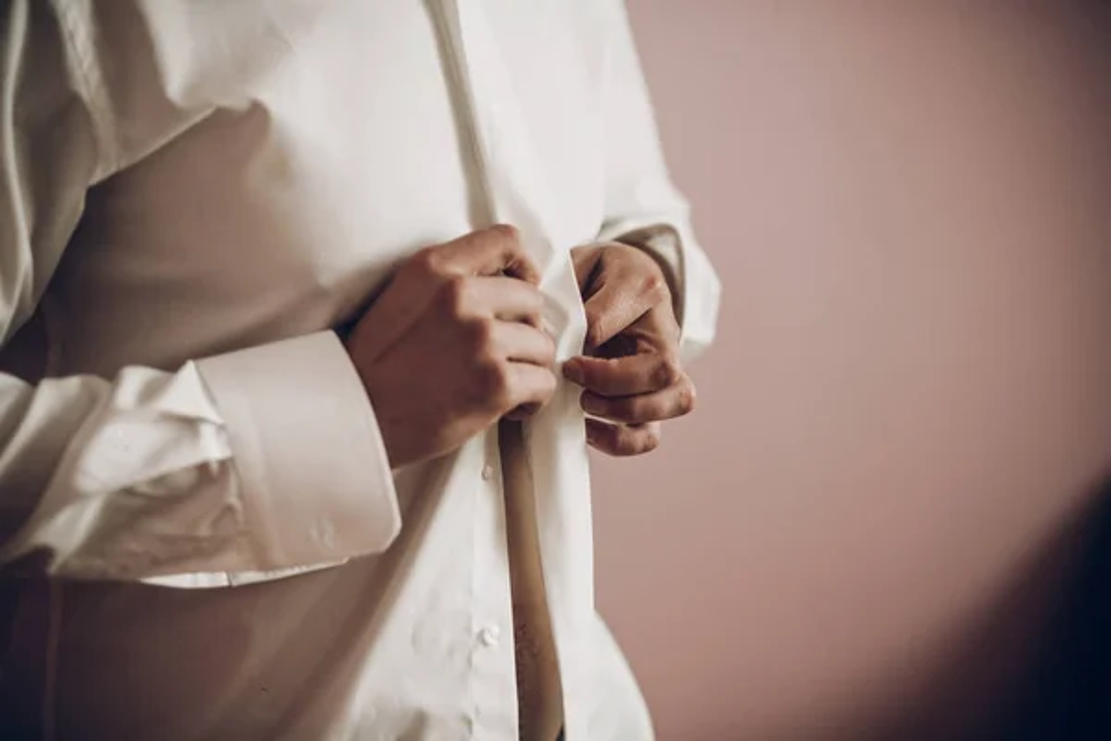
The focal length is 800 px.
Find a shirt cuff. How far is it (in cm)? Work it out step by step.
Position in the image: (304, 452)
Edge pixels: (265, 345), (343, 558)
Size in pixels = sqrt((343 - 265)**2 + (558 - 345)**2) = 227 px
Actual size ~ 9.5 cm
Depth = focal length * actual size / size in pixels = 800 * 9.5 / 227 = 33.5 cm
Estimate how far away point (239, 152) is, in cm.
35.6
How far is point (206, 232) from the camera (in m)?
0.363
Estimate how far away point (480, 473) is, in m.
0.403
